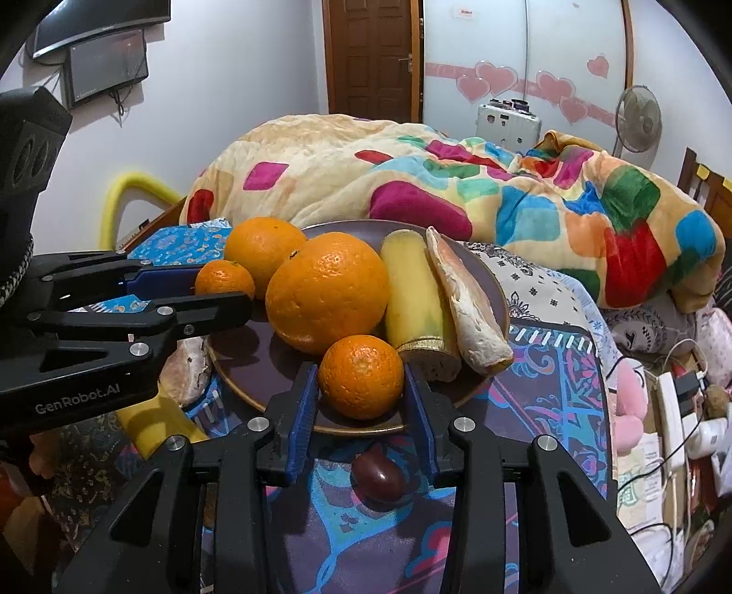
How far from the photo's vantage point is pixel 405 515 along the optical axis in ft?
0.320

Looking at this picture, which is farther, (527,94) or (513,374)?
(527,94)

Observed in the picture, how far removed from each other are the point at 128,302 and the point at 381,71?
8.652 feet

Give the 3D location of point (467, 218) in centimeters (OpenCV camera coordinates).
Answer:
(16.1, -12.4, 37.9)

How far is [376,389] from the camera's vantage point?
105 mm

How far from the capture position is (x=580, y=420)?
0.377 feet

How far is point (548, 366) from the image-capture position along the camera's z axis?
0.145 meters

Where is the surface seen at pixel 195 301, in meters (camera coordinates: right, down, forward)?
(-0.071, -0.001, 0.110)

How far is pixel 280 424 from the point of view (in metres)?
0.077

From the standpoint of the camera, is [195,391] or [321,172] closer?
[195,391]

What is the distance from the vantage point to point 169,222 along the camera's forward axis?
23.70 inches

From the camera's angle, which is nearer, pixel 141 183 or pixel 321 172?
pixel 321 172

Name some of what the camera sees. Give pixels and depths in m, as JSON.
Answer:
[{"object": "dark red fruit", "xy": [377, 475], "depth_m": 0.099}, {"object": "yellow roll", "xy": [411, 297], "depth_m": 0.142}, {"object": "dark brown plate", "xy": [484, 273], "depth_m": 0.185}]

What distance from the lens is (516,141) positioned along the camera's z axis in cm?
116.9

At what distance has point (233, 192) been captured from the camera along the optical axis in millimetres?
545

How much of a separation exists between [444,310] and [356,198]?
31.4 cm

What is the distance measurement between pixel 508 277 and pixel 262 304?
0.184 metres

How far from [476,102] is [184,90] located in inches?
68.38
